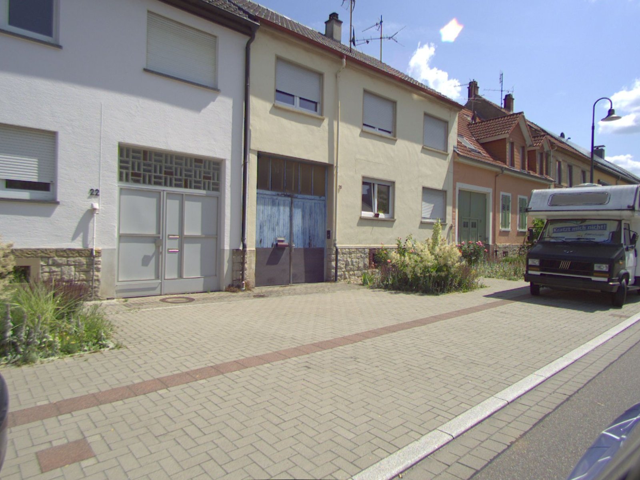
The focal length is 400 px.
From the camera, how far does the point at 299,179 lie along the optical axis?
1188 cm

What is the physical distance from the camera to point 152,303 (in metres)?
7.93

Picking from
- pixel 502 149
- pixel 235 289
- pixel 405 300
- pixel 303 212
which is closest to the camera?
pixel 405 300

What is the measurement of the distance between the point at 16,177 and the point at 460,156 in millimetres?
15549

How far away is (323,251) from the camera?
12.5 metres

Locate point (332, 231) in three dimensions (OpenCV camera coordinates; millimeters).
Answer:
(389, -254, 12530)

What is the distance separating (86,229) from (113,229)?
50 cm

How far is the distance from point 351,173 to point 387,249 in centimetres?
270

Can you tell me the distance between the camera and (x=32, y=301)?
15.2 ft

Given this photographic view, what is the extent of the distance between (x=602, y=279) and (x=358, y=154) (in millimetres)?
7316

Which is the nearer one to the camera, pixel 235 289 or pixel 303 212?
pixel 235 289

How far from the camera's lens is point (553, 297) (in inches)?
394

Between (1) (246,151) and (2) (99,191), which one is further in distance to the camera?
(1) (246,151)

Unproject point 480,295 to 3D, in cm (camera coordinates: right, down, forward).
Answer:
(388, 130, 992)

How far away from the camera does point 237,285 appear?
1017 centimetres

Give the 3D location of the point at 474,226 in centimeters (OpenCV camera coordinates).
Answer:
(718, -62, 1901)

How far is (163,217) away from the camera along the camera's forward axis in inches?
356

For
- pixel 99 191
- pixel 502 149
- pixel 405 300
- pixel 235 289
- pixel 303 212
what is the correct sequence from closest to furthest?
pixel 99 191 → pixel 405 300 → pixel 235 289 → pixel 303 212 → pixel 502 149

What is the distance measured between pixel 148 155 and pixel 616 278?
10.5 m

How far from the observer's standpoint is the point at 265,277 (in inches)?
436

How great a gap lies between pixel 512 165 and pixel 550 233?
10781 millimetres

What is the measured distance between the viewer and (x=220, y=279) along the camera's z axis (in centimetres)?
1011

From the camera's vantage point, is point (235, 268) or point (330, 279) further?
point (330, 279)
